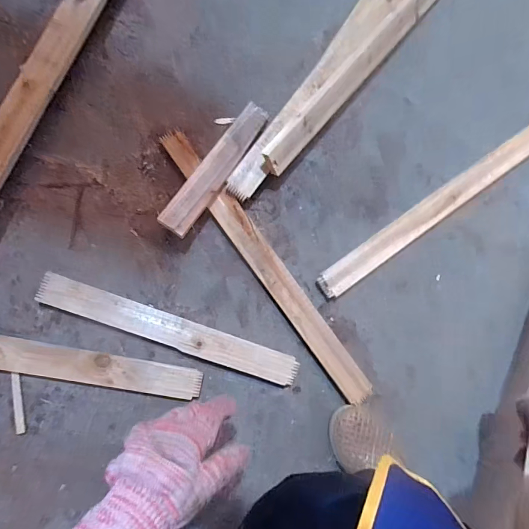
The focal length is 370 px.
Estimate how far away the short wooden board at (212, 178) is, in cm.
51.5
